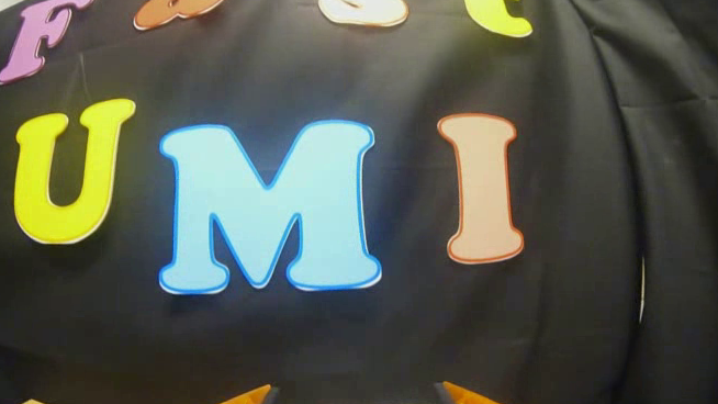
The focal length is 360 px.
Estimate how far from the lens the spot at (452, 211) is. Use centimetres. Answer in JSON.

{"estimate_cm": 56.4}

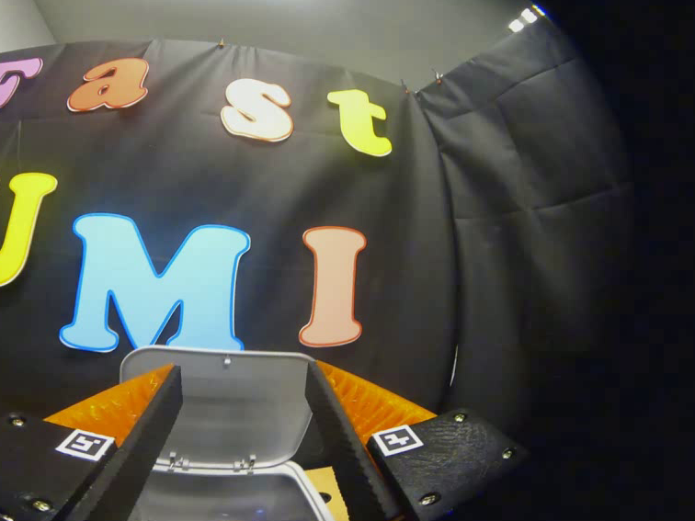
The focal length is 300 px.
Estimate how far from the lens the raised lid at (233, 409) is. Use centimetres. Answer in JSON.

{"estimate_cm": 23.3}

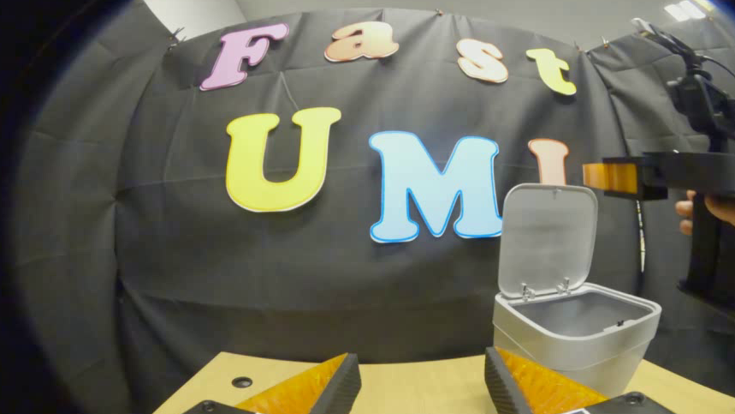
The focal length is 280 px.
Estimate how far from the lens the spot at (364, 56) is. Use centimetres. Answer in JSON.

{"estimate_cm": 75.8}

